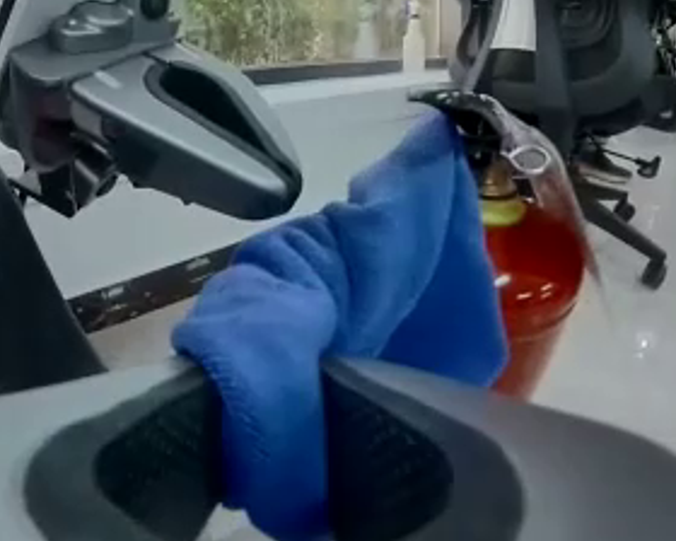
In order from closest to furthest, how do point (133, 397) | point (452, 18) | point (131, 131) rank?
point (133, 397)
point (131, 131)
point (452, 18)

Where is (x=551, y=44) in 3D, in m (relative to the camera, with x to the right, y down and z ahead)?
(0.416, -0.390, 0.557)

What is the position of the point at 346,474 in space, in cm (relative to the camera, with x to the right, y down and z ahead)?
(0.3, 5.8, 10.3)

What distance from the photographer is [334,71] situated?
1100 mm

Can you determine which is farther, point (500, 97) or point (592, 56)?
point (500, 97)

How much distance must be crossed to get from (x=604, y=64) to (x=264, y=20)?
91.5 cm

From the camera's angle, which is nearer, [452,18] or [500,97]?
[500,97]

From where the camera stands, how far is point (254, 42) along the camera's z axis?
94.0cm

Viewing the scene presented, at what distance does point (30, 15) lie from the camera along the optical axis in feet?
0.274

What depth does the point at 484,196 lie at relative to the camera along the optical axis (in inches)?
7.28

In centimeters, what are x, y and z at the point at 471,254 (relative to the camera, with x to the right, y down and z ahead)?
(5.4, -0.5, 14.8)

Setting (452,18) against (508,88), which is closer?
(508,88)

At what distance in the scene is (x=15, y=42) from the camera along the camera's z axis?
0.290 ft

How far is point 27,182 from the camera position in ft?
0.568

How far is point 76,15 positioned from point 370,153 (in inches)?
35.22

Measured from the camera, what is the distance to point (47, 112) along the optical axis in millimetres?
115

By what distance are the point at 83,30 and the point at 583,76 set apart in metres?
0.776

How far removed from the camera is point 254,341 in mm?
92

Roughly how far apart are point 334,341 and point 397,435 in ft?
0.125

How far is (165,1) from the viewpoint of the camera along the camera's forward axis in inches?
5.27

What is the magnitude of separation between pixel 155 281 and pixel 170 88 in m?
0.619

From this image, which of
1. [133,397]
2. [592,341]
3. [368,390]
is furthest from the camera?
[592,341]

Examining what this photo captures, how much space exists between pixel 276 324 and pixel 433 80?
116.8 centimetres
